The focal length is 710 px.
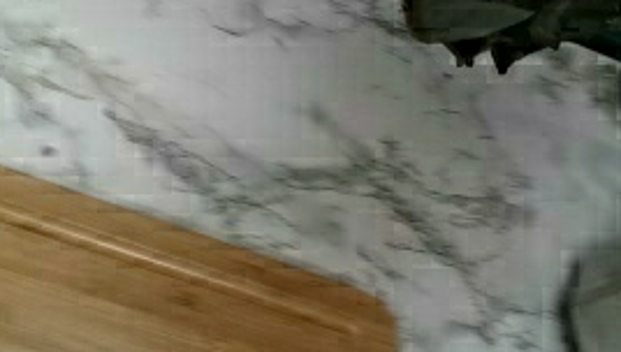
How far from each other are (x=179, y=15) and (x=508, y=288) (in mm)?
241

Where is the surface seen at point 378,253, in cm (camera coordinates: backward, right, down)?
(-38.1, 3.7, 4.2)

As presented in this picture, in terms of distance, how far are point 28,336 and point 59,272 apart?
0.099ft

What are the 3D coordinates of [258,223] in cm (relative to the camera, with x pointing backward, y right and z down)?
(-37.3, -2.7, 2.5)

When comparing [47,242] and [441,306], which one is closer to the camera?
[47,242]

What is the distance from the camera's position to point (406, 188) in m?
0.400

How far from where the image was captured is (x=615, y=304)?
13.00 inches

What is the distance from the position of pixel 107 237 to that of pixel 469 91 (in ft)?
0.751

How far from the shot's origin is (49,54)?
1.268 feet

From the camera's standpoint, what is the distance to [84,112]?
377mm

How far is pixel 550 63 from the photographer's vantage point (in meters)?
0.457

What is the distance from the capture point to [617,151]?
0.443 metres

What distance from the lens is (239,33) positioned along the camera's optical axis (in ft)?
1.365

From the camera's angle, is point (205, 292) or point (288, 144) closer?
point (205, 292)

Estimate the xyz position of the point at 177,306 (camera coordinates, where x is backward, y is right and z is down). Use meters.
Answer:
(-0.331, -0.061, 0.060)

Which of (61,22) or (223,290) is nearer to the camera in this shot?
(223,290)

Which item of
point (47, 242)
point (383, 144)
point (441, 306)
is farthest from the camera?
point (383, 144)

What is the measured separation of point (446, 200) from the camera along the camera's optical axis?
403 mm

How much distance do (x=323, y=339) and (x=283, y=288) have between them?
31 mm

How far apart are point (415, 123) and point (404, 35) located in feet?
0.197

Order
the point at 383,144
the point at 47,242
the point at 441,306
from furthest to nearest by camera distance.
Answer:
the point at 383,144 → the point at 441,306 → the point at 47,242

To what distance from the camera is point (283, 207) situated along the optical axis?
14.96 inches

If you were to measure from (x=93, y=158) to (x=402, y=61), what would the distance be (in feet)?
0.612
